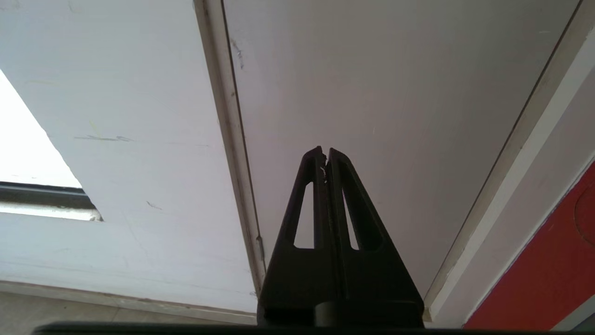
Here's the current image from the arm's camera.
[INFO] point [102, 285] depth from viewpoint: 1118 mm
[INFO] Euclidean point [307, 130]–point [480, 219]: 448 mm
[INFO] nearer item, point [115, 69] vs point [119, 144]: point [115, 69]
[INFO] Distance (point [465, 239], point [119, 144]): 828 mm
[INFO] more distant: point [67, 239] or point [307, 130]: point [67, 239]
[INFO] point [480, 219] camera depth: 684 mm
